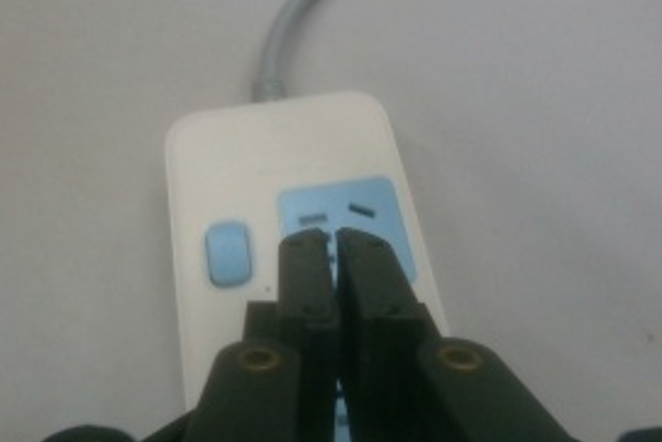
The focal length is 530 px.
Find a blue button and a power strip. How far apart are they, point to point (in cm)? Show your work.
Blue button: at (230, 250), depth ≈ 14.5 cm
Power strip: at (291, 152), depth ≈ 15.9 cm
Gap in the image plane ≈ 3.3 cm
Depth gap = 15.9 - 14.5 = 1.4 cm
Distance = √(gap in the image plane² + depth gap²) = √(3.3² + 1.4²) = 3.6 cm
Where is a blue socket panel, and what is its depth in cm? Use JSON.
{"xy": [352, 206], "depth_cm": 15.2}
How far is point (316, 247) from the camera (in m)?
0.093
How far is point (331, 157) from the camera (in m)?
0.158
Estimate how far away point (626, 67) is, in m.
0.203
